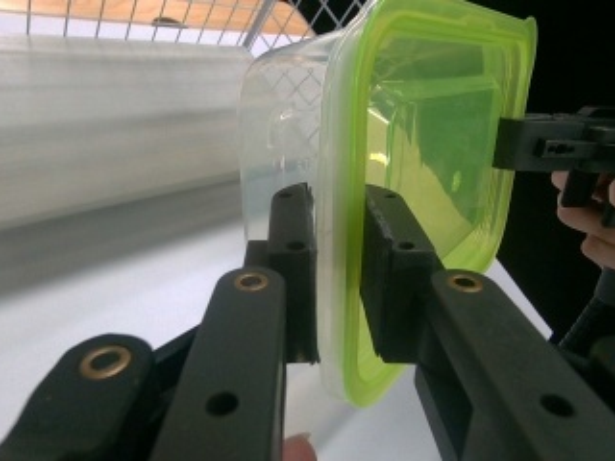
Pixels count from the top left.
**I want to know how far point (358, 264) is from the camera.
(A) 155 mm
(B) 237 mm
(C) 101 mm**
C

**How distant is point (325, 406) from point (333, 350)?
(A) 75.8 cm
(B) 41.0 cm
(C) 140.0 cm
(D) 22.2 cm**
D

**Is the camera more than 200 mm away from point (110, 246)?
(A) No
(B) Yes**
B

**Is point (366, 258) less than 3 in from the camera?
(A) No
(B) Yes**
A

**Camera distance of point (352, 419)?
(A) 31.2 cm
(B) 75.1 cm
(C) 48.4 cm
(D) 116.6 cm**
A

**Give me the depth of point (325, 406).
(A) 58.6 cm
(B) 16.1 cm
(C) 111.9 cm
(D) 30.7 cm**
D

